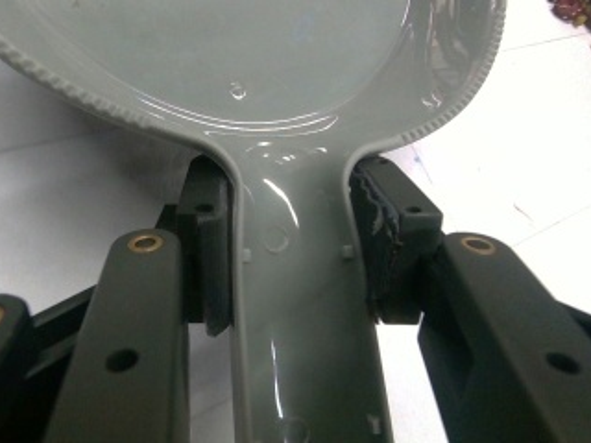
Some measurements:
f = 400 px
From where this photo was taken, how far away is the surface at column 475, row 82?
Answer: 126 mm
From where this photo was taken, how far away is the surface at column 490, row 50?
Answer: 132 mm
From where this photo was taken, how far away is the surface at column 235, row 323?
Answer: 85 mm
From where this photo was taken, how far away is the surface at column 239, row 386?
Answer: 81 mm
From where this photo was taken, how far away is the surface at column 449, row 200?
Answer: 173 mm
From where this photo was taken, how far away is the surface at column 50, row 270?
Answer: 100 mm
What's the camera's distance to the surface at column 104, row 272?
Answer: 67 mm
